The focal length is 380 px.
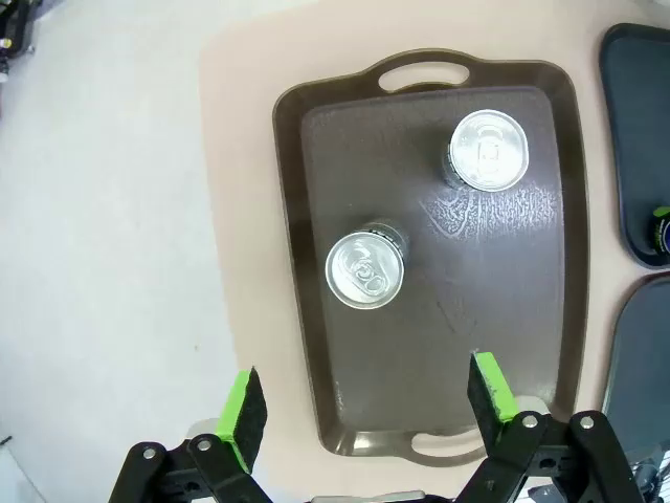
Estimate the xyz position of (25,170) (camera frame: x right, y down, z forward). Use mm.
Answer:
(-484, -135, 441)

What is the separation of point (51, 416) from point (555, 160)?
886mm

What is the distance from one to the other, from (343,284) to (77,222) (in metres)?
0.40

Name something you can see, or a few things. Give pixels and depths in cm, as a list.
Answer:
- brown tray (503, 313): 35.1 cm

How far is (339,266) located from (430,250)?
0.441ft

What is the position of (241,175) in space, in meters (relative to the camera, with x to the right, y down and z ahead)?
(-0.096, -0.083, 0.376)

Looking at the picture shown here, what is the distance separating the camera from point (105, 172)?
40.9cm

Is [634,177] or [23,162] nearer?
[634,177]

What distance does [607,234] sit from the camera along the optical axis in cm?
31.8

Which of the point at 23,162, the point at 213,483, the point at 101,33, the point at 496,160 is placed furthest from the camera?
the point at 23,162

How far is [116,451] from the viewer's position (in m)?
0.51

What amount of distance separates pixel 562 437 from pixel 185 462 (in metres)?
0.10

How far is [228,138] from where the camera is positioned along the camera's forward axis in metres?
0.37

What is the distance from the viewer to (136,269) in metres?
0.42

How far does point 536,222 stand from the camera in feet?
1.08

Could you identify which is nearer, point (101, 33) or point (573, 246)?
point (573, 246)

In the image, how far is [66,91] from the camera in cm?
40.3

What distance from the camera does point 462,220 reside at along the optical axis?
34.1cm
